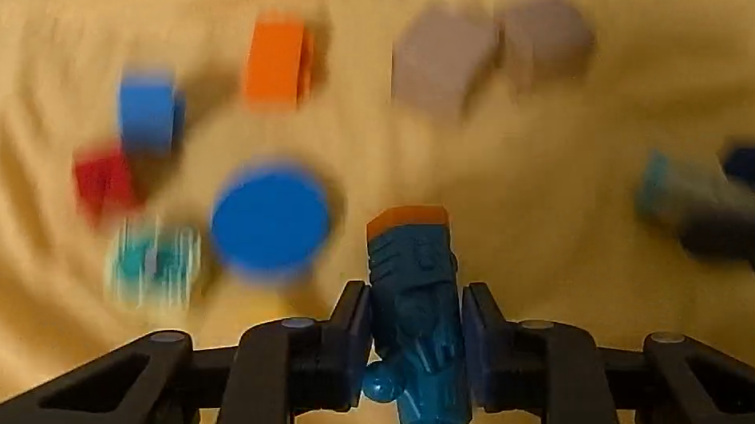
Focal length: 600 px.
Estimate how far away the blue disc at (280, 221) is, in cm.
18.8
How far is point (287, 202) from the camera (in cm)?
18.4
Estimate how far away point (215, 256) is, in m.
0.180
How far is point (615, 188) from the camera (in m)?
0.198
